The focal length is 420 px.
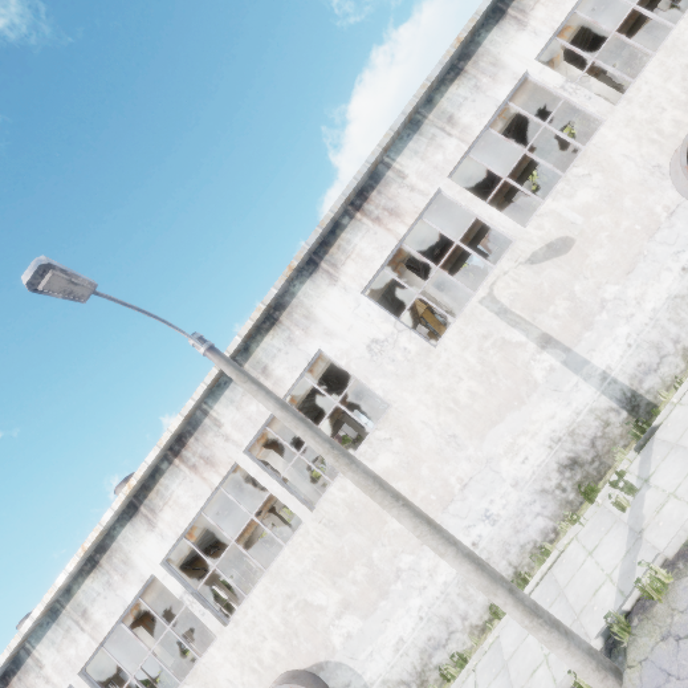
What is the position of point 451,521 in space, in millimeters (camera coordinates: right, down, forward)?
(2890, 4722, 11196)

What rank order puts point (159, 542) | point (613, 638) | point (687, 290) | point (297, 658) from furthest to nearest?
point (159, 542) → point (297, 658) → point (687, 290) → point (613, 638)

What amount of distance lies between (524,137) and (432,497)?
2778 centimetres

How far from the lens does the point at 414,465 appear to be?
11493mm

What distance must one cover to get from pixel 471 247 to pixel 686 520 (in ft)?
81.2

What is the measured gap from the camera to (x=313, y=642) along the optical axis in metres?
11.8

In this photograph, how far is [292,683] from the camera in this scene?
11348 mm

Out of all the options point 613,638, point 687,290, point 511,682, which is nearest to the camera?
point 613,638

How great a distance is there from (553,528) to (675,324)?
6.11 meters

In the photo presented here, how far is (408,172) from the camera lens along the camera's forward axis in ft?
39.4

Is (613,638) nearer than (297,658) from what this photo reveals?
Yes

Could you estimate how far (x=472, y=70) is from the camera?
11.8m

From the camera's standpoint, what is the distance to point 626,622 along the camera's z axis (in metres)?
6.69

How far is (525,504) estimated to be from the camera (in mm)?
10808

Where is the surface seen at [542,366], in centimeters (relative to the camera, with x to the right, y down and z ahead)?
(530, 59, 1091)

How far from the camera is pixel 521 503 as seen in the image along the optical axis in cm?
1083

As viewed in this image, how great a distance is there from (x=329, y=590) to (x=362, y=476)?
21.2 feet

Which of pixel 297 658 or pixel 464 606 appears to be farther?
pixel 297 658

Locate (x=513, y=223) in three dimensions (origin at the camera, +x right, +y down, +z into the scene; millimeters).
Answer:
(4692, -3328, 11296)

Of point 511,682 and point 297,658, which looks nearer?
point 511,682

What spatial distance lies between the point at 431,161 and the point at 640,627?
11371 millimetres

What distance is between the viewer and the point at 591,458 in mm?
10519

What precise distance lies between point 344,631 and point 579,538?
6681 mm
